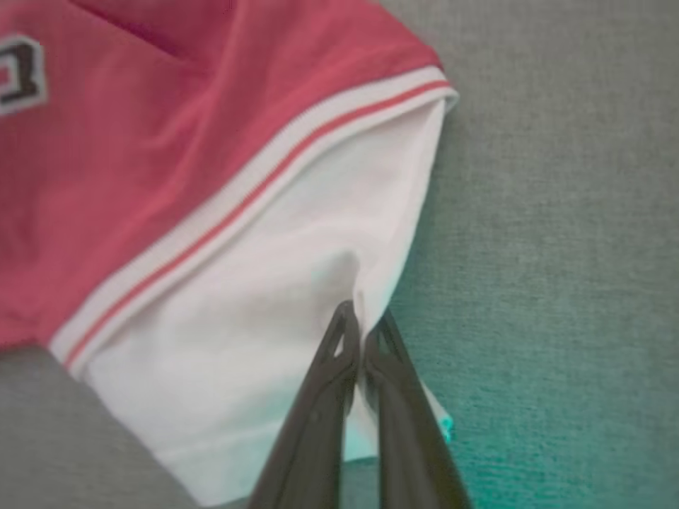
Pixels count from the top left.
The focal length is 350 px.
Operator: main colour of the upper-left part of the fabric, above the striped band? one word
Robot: Red
Operator: How far into the scene is the spot near (576, 423), counting from the camera?
Robot: 0.089 m.
Operator: Guess how far the spot at pixel (165, 322) is from the lens.
Robot: 0.117 m.
Operator: i need the depth for the spot at pixel (61, 312)
Robot: 0.125 m.
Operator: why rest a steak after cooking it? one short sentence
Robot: Resting helps the meat keep its juices when you cut it.
Operator: What is the depth value of the garment near (222, 317)?
Robot: 0.112 m.
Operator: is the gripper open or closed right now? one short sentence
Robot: The gripper is closed, with its tips pinching the fabric.
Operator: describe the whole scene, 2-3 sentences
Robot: A red and white garment with a striped band lies on a grey textured surface, with part of a dark, white-outlined marking at the left edge. Two dark gripper fingers come in from the bottom and pinch a fold of the white fabric. The lower part of the view has a teal tint.
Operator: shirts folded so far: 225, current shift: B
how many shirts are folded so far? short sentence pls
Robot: 225 shirts have been folded so far.
